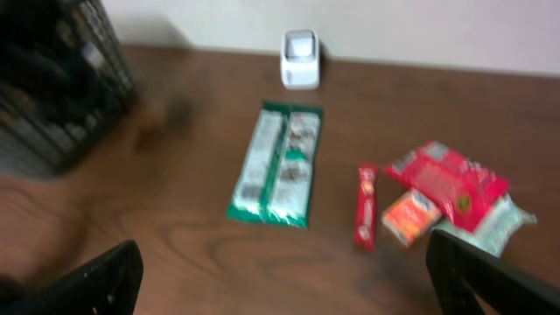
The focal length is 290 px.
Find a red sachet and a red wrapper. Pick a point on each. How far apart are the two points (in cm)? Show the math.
Red sachet: at (464, 187), depth ≈ 42.2 cm
Red wrapper: at (364, 234), depth ≈ 43.9 cm
Gap in the image plane ≈ 16.3 cm
Depth gap = 43.9 − 42.2 = 1.7 cm
Total distance = √(gap in the image plane² + depth gap²) = √(16.3² + 1.7²) = 16.4 cm
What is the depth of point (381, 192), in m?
0.487
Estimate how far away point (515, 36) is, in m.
0.578
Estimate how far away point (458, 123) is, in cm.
56.4
